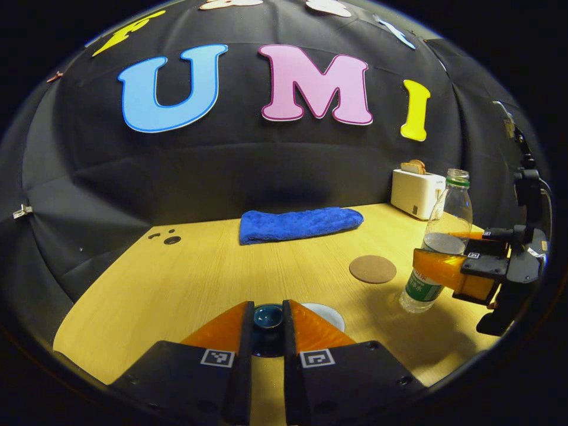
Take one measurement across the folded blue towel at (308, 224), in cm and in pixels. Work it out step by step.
Actual size ~ 34.8 cm
Edges: (239, 228), (362, 222)
Size in pixels = sqrt((362 - 239)**2 + (228 - 222)**2) = 123 px
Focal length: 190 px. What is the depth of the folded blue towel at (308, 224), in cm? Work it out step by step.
Distance from the camera = focal length * actual size / size in pixels = 190 * 34.8 / 123 = 53.8 cm
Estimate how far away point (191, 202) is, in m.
0.56
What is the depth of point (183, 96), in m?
0.38
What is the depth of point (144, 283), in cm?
30.7
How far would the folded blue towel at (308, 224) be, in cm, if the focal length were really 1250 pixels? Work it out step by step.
Distance from the camera = focal length * actual size / size in pixels = 1250 * 34.8 / 123 = 353.7 cm
